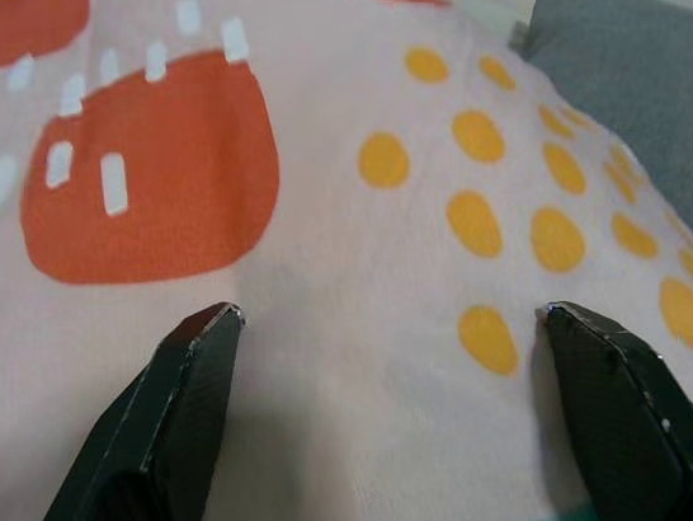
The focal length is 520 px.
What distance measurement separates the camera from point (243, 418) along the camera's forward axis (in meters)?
0.099

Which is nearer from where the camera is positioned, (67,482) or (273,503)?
(67,482)

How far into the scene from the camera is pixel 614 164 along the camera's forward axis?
0.144 meters

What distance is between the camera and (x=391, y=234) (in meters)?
0.110

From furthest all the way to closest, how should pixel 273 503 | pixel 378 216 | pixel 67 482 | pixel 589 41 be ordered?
pixel 589 41 → pixel 378 216 → pixel 273 503 → pixel 67 482

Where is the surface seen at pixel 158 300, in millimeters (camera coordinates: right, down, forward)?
(-40, 9, 112)

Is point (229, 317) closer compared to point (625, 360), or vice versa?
point (625, 360)

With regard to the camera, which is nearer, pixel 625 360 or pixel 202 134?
pixel 625 360

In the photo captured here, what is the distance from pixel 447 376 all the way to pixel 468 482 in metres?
0.019

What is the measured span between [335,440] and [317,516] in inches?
0.50

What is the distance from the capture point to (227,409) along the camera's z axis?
10.1 cm

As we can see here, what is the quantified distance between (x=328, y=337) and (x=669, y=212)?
10.6 cm

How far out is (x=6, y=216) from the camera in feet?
0.398

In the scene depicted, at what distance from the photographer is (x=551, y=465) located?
94 mm

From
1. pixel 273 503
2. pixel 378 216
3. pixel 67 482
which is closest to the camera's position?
pixel 67 482

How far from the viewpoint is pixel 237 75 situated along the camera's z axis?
13.6 centimetres

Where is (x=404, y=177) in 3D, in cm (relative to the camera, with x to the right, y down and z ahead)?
(1.3, -1.8, 11.6)

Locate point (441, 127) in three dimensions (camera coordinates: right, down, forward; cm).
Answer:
(2.3, -3.2, 12.4)

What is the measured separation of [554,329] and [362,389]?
42 millimetres

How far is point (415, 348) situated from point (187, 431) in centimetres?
4.4

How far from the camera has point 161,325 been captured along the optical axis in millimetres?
109

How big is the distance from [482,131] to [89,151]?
9.8 cm

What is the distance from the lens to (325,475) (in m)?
0.090
